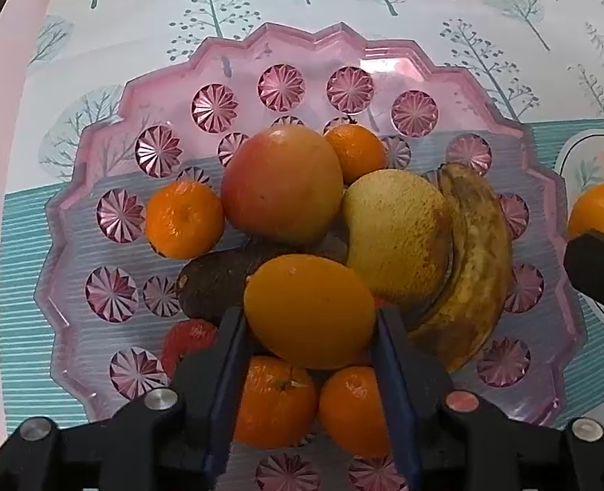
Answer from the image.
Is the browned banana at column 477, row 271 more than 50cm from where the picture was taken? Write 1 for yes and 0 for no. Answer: 0
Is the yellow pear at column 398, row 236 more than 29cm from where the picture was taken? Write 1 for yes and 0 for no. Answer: 0
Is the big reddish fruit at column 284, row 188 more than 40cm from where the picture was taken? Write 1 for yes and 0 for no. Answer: 0
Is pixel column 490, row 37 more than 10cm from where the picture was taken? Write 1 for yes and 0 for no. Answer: 1
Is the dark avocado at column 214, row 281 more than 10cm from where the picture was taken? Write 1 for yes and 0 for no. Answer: 1
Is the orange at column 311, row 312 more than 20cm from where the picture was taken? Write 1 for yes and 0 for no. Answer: 0
